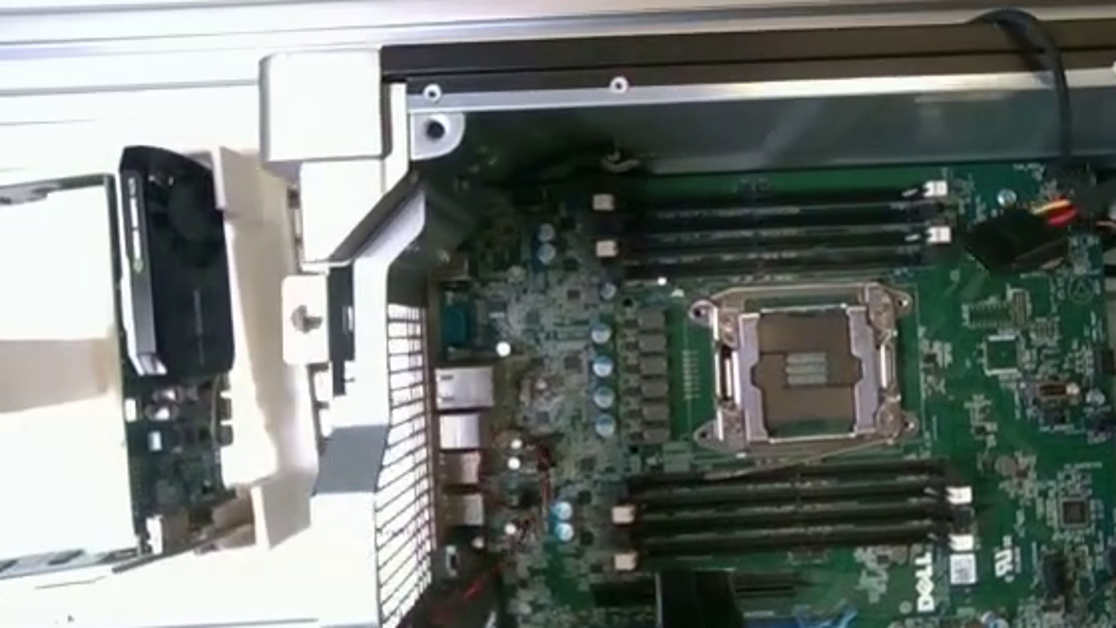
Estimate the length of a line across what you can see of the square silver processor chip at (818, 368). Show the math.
Real span ≈ 8.1 cm
Endpoints: (719, 374), (896, 365)
Span in pixels = √((896 − 719)² + (374 − 365)²) = 177 px
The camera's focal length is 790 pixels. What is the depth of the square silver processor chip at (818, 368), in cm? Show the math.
Distance = focal length × real span / span in pixels = 790 × 8.1 / 177 = 36.2 cm
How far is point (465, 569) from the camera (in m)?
0.335
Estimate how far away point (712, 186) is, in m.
0.361
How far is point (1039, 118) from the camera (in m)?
0.261
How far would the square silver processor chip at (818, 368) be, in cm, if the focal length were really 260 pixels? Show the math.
Distance = focal length × real span / span in pixels = 260 × 8.1 / 177 = 11.9 cm
